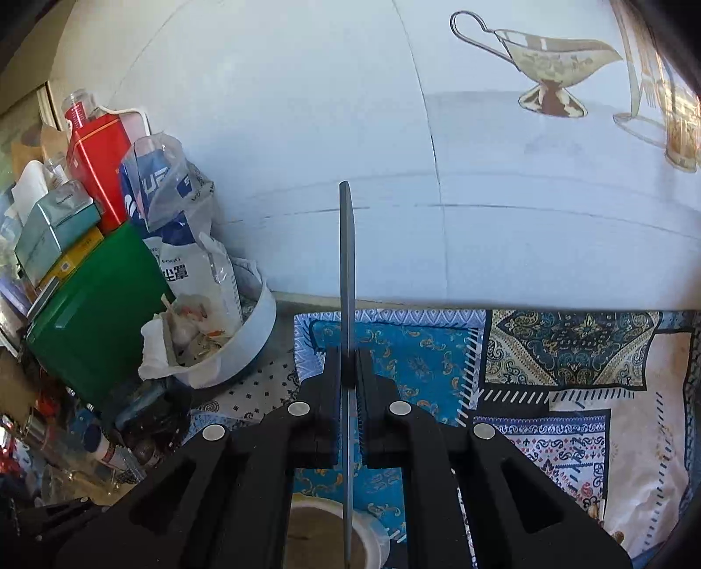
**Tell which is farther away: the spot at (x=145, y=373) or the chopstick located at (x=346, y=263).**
spot at (x=145, y=373)

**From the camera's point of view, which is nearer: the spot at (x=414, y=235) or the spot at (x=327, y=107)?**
spot at (x=327, y=107)

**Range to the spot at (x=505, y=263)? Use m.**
0.217

